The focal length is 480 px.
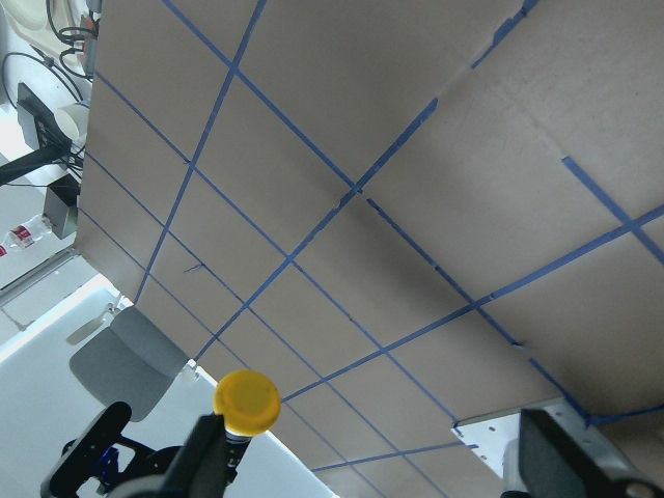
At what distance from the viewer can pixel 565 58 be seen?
1.468ft

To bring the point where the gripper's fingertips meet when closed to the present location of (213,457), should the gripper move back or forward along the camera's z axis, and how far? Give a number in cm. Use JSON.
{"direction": "back", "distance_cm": 3.2}

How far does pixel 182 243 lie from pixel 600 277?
80.5cm

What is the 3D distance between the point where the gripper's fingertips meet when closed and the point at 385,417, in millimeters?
920

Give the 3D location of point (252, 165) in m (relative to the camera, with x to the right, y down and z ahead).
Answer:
(-0.137, -0.129, 0.769)

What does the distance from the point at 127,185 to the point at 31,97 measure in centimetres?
38.6

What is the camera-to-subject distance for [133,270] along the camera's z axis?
1.268 metres

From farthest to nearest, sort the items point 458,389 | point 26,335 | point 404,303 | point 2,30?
point 26,335 → point 2,30 → point 458,389 → point 404,303

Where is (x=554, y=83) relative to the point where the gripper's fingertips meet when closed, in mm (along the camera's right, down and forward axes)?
(199, -218, 305)

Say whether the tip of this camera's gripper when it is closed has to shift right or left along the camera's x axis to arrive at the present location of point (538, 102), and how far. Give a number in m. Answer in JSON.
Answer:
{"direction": "right", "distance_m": 0.192}

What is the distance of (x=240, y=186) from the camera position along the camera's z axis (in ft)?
2.681

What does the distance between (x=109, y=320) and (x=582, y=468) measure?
8.216 ft

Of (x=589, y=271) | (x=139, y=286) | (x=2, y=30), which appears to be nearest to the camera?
(x=589, y=271)

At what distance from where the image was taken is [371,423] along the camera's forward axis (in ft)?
3.511

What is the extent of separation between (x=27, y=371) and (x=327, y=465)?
5.055ft

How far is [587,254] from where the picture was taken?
0.554 meters

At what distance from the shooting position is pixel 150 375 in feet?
7.277

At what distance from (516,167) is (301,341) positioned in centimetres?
63.2

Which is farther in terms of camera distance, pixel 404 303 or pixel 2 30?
pixel 2 30

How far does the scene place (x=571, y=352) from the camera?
649mm

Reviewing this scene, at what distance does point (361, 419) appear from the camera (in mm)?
1084

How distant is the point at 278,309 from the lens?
0.993 meters

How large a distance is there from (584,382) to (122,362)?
2051mm

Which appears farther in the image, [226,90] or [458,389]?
[458,389]

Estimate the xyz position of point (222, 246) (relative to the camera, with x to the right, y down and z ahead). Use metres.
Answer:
(-0.232, 0.001, 0.963)

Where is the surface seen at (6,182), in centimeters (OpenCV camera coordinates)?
(-78.8, -15.2, 113.5)

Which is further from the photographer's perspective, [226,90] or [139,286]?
[139,286]
